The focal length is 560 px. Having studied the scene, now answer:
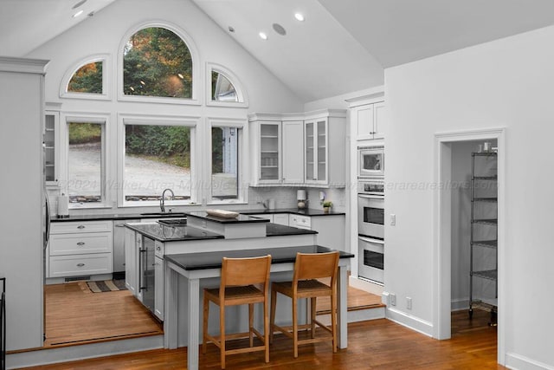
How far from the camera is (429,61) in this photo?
5.68 metres

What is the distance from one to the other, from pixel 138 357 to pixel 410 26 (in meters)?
3.97

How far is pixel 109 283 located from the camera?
773 centimetres

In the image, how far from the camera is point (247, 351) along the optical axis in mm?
4805

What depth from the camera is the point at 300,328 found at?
547cm

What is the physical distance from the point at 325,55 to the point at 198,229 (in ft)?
10.5

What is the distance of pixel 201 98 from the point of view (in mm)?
9102

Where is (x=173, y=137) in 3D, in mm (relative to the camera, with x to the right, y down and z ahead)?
(-1676, -771, 9117)

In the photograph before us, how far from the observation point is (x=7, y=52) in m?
6.93

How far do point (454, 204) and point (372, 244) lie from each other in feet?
3.74

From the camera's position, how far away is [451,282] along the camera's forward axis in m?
6.67

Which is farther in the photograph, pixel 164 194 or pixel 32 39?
pixel 164 194

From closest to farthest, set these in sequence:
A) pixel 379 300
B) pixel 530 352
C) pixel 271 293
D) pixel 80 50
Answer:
pixel 530 352
pixel 271 293
pixel 379 300
pixel 80 50

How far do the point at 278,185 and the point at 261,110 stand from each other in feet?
4.30

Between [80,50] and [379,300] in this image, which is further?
[80,50]

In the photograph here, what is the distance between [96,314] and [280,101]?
5.03 metres

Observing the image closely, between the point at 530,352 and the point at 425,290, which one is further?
the point at 425,290

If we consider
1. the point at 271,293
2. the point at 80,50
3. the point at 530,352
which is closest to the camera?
the point at 530,352

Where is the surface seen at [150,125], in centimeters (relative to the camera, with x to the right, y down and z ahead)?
(-201, -94, 890)

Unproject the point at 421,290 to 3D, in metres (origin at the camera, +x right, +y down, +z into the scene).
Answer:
(1.50, 1.10, 5.86)

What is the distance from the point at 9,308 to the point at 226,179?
16.5 feet

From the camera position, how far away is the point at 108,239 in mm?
7949

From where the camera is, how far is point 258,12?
7.85 meters
